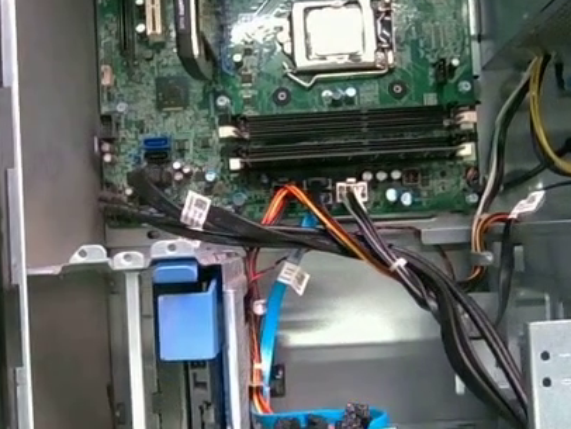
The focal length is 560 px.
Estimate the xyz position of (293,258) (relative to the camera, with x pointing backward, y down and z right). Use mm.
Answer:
(-319, 25, 4)

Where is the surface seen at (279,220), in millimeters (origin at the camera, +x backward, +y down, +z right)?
(-328, 3, -4)

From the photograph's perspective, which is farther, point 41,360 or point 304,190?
point 304,190

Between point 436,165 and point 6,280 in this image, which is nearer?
point 6,280

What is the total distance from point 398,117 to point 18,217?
23.3 cm

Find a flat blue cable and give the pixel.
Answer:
(321, 421)

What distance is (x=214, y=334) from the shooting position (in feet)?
0.73

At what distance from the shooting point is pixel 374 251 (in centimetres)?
30.3

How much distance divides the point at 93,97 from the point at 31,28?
0.09 metres

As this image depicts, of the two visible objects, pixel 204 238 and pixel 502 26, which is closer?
pixel 204 238

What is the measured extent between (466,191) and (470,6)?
0.402 feet

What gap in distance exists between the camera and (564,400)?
207mm

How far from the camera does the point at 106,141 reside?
0.36 m

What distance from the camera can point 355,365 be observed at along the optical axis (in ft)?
1.22

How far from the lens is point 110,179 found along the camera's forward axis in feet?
1.19

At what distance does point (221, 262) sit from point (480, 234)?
0.17m

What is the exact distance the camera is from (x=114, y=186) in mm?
357

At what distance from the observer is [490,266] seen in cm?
33.5
